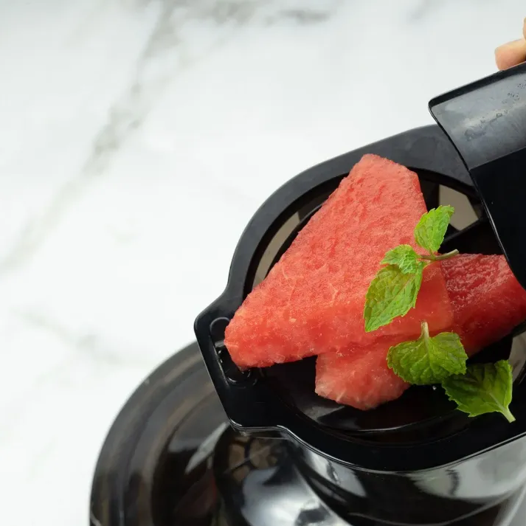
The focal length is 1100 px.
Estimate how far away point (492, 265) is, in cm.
44.4
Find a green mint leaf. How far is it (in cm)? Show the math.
Position in the image: (428, 358)
Edges: (386, 364), (466, 353)
Apparent span = sqrt((466 - 386)**2 + (364 - 353)**2) = 81 px
Real span ~ 3.0 cm
Distance = focal length * real span / apparent span = 1100 * 3.0 / 81 = 40.7 cm
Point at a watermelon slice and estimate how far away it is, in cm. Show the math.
Position in the image: (338, 274)
Edges: (249, 367), (418, 180)
Apparent span = sqrt((418 - 249)**2 + (367 - 180)**2) = 252 px
Real span ~ 9.8 cm
Distance = focal length * real span / apparent span = 1100 * 9.8 / 252 = 42.8 cm
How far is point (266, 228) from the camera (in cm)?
46.4
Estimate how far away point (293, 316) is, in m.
0.42
